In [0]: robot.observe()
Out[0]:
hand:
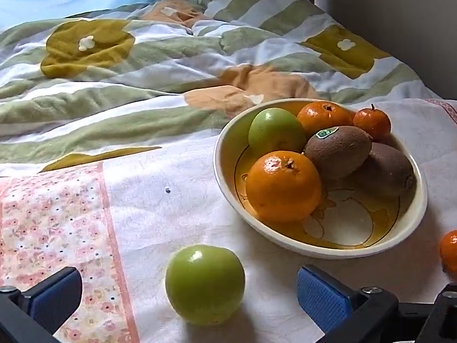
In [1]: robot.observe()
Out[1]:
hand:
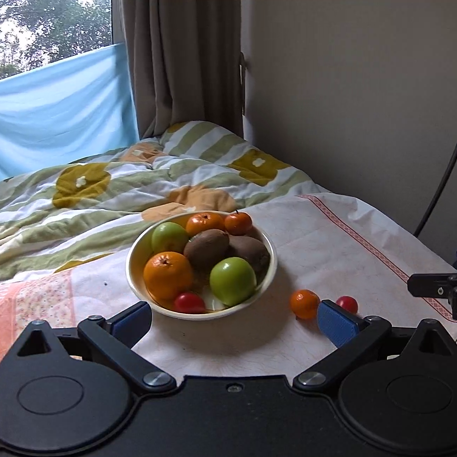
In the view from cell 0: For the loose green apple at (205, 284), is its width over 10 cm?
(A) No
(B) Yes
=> A
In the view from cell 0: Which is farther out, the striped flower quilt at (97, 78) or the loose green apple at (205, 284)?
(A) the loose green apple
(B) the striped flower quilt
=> B
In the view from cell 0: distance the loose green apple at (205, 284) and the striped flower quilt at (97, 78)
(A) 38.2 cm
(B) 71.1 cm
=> B
